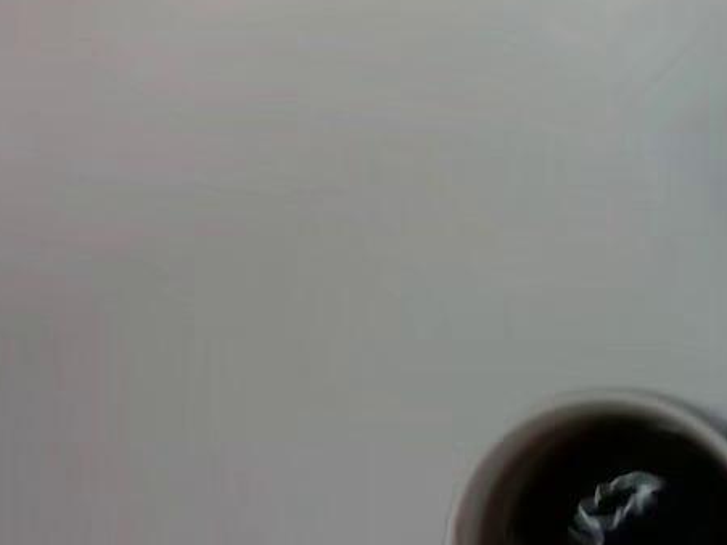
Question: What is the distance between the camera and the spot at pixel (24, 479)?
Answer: 41.8 cm

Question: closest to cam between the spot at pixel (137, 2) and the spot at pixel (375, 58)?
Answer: the spot at pixel (375, 58)

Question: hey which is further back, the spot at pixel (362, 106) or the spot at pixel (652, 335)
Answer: the spot at pixel (362, 106)

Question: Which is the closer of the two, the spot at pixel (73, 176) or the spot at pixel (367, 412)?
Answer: the spot at pixel (367, 412)

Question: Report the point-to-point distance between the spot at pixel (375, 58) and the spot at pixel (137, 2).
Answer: 13.1 cm

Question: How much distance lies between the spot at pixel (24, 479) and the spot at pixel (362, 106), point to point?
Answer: 21.1 cm

